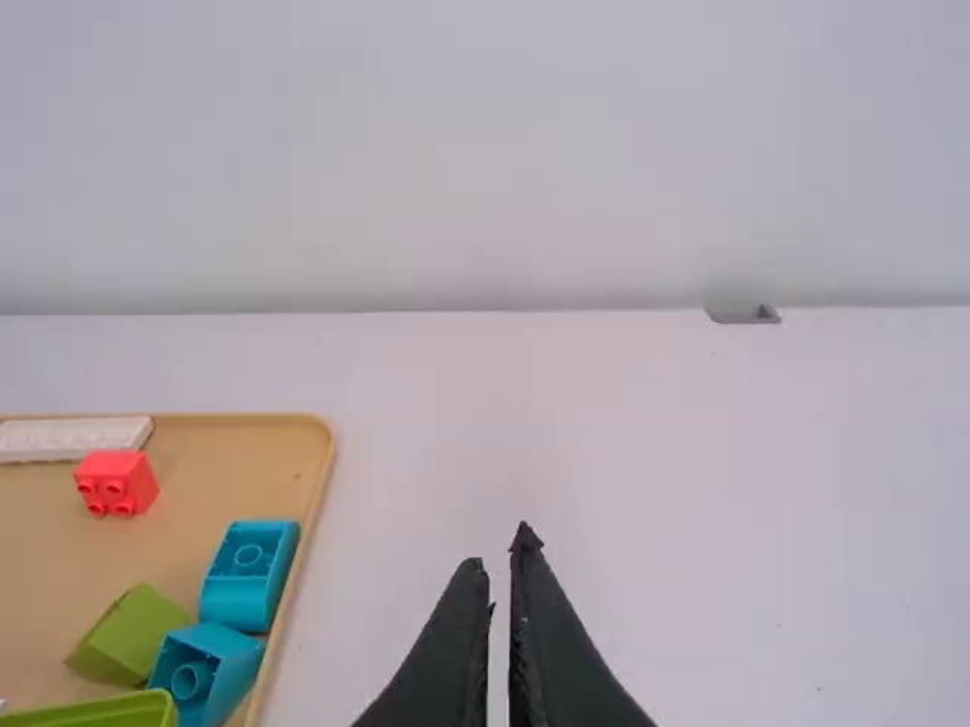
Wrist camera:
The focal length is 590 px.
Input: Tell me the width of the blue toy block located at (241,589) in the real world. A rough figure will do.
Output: 4cm
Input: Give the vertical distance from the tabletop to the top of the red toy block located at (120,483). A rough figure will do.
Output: 4cm
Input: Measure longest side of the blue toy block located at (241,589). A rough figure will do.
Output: 5cm
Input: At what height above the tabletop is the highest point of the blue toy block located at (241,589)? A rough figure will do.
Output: 3cm
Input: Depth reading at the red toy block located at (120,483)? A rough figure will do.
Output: 34cm
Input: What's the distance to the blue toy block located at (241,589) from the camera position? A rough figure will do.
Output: 28cm
